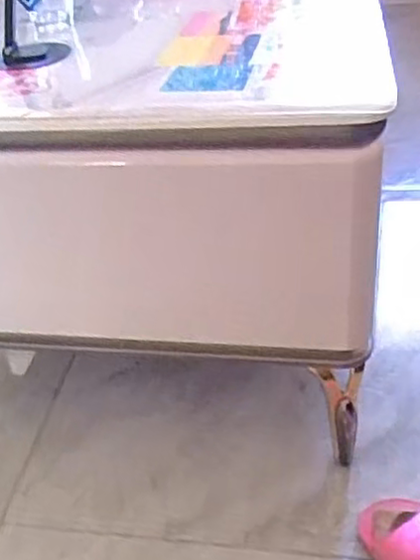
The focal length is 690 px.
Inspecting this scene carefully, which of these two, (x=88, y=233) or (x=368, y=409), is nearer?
(x=88, y=233)

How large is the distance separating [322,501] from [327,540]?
5.0 centimetres

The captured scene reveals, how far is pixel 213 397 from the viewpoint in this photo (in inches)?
37.90

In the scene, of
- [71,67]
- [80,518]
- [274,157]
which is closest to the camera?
[274,157]

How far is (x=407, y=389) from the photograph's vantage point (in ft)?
3.121

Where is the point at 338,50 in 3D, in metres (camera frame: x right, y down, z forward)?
(0.125, -0.224, 0.658)

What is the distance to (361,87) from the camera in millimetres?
615

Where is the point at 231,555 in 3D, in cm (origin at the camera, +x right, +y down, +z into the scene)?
(2.3, 29.8, 77.7)

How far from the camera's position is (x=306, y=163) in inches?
24.61

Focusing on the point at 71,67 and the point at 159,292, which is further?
the point at 71,67

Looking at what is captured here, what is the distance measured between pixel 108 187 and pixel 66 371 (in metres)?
0.366

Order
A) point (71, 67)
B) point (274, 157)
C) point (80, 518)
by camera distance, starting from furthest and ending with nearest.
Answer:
1. point (71, 67)
2. point (80, 518)
3. point (274, 157)

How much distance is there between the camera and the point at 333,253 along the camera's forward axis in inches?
27.49

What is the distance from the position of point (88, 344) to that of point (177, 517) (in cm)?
22.5

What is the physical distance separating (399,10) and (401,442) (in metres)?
1.807

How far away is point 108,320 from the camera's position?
0.783m

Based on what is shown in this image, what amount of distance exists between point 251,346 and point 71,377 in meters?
0.324

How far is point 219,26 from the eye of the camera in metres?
0.796

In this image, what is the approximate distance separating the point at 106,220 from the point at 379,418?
0.451 m

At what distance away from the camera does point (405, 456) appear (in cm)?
87.5

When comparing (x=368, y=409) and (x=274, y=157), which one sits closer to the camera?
(x=274, y=157)

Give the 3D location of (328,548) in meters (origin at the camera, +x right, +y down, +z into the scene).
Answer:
(0.128, 0.290, 0.781)

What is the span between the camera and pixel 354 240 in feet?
2.251
